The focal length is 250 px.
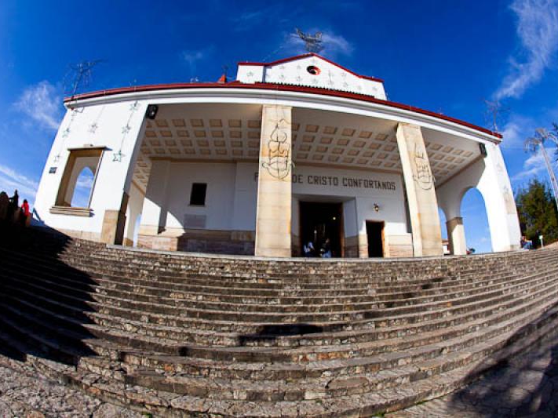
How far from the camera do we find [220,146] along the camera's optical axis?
13.2m

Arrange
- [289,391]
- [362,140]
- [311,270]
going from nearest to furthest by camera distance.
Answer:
[289,391] < [311,270] < [362,140]

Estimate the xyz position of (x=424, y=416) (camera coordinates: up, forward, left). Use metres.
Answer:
(-1.80, 2.11, -1.26)

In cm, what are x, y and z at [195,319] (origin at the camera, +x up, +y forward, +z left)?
(-160, 360, 121)

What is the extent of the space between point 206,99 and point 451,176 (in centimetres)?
1519

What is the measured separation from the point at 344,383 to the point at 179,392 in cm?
160

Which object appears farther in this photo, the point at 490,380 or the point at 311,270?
the point at 311,270

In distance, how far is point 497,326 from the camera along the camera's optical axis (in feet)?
12.4

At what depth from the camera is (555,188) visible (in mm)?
13429

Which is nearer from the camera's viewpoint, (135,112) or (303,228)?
(135,112)

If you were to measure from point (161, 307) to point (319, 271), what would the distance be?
3.43 metres

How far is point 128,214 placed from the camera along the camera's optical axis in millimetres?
16910

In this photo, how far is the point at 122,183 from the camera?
9345 mm

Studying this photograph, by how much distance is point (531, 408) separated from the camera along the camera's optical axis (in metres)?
2.06

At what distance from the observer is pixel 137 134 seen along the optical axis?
10.1 meters

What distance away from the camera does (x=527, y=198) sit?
74.4 ft

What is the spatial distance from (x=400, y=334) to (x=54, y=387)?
4006 mm

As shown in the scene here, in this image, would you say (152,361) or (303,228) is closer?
(152,361)

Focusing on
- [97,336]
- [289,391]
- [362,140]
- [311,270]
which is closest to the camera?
[289,391]

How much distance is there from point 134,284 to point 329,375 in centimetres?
393

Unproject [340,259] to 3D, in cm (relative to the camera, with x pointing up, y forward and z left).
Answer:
(-133, 654, -164)

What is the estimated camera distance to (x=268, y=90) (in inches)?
404

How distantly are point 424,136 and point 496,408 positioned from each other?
12.3 meters
